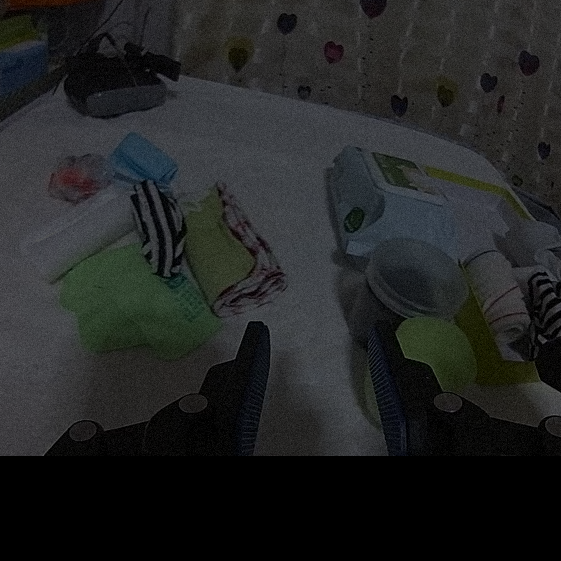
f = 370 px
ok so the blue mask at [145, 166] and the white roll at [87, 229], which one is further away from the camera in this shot the blue mask
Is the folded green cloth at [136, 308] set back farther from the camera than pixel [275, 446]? yes
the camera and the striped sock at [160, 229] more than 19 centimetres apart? yes
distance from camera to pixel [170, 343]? approx. 22.0 centimetres
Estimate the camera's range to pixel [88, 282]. approx. 23.8 centimetres
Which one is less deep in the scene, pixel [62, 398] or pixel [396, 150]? pixel [62, 398]
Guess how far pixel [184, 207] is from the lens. approx. 28.9 centimetres
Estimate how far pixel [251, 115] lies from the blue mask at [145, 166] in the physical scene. approx. 24.5 centimetres
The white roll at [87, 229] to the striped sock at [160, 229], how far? approx. 6.3 centimetres
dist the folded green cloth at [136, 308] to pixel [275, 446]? approx. 12.3 centimetres
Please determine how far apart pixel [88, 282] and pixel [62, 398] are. approx. 8.7 centimetres
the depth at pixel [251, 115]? approx. 52.8 centimetres
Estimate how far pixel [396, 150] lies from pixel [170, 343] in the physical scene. approx. 43.8 centimetres
